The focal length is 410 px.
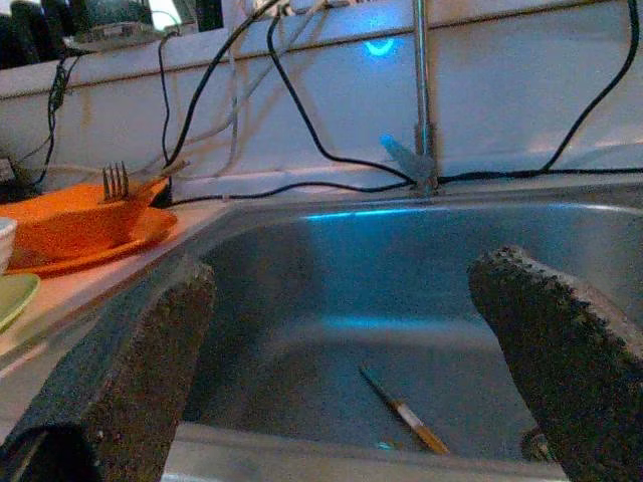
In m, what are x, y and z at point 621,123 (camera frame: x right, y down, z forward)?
(0.354, -0.131, 0.470)

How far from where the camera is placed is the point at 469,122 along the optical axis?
1.670 feet

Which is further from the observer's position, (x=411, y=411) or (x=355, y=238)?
(x=355, y=238)

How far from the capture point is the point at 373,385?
0.441 metres

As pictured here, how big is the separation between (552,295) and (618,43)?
51.1 centimetres

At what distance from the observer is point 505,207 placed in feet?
1.433

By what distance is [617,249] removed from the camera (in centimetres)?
38.5

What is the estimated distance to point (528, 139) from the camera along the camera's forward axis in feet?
1.641

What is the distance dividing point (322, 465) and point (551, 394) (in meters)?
0.092

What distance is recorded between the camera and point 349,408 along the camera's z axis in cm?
41.5

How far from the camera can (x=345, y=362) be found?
476mm

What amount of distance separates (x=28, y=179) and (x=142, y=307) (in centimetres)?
77.5

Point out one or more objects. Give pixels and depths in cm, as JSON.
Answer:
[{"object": "thin utensil", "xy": [403, 409], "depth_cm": 40.1}, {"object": "sink", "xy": [300, 302], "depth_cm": 50.4}]

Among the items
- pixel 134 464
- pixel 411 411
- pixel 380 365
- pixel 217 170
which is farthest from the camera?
pixel 217 170

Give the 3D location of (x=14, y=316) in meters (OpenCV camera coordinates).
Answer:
(-0.213, 0.058, 0.280)

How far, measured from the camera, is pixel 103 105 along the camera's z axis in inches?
23.86

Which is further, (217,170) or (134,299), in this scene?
(217,170)

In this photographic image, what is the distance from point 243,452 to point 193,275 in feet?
0.319
